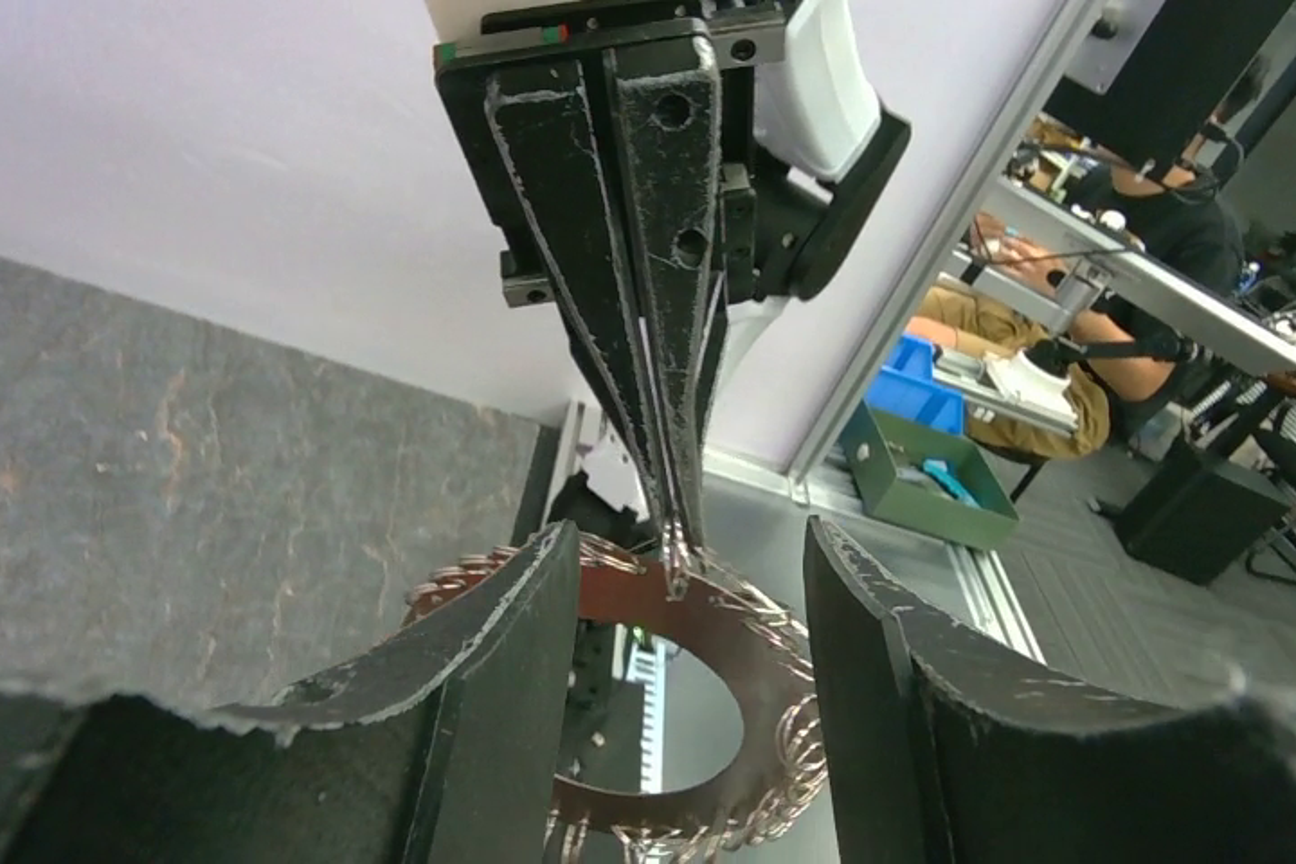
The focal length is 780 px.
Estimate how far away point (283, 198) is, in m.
0.775
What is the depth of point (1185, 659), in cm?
257.5
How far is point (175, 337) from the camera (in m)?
0.758
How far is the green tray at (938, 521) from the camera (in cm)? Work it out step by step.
Physical span ≈ 23.8 cm
Edge pixels: (845, 453), (1015, 511)
Apparent span = √((1015 − 845)² + (511 − 453)²) = 180 px
Distance from the camera = focal length × physical span / apparent span = 780 × 23.8 / 180 = 103.1 cm
